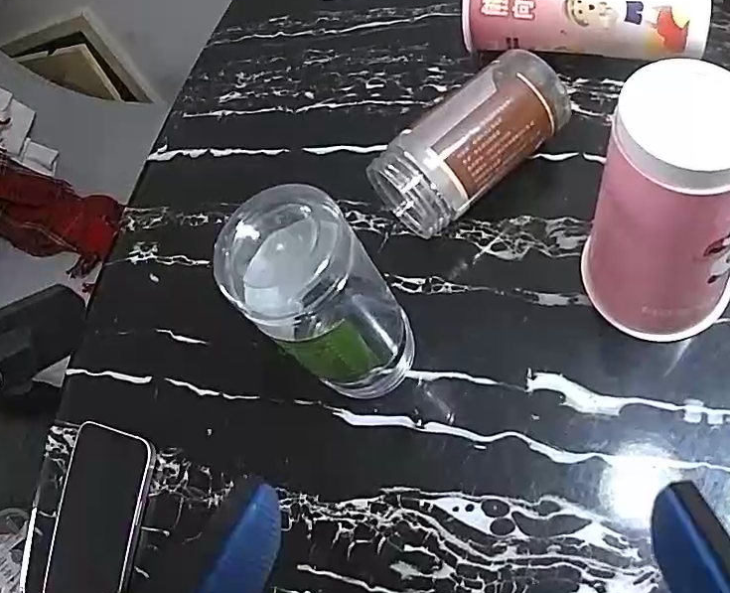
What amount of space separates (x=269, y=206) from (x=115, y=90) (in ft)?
3.187

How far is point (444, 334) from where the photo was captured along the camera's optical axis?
34.4 cm

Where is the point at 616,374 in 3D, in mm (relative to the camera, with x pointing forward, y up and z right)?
(302, -42, 133)

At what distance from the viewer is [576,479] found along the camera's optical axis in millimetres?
287

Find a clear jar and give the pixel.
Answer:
(320, 282)

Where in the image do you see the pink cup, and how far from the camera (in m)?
[672, 208], 0.212 m

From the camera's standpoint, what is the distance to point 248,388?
0.368 meters

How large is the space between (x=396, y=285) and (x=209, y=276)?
0.451ft

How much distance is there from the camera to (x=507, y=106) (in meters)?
0.330

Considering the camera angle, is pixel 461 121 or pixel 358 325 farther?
pixel 461 121

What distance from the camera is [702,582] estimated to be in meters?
0.083

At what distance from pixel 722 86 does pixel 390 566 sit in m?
0.277

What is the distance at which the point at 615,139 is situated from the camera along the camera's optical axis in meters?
0.222

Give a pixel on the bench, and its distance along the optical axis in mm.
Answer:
(518,530), 285 mm

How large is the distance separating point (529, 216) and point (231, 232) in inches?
7.47

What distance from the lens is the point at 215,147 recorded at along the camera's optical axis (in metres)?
0.472

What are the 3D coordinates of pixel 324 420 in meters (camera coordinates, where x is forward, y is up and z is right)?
(0.344, -0.070, -0.024)

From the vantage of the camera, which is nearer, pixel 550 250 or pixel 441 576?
pixel 441 576

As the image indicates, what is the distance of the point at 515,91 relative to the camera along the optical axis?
0.331 m
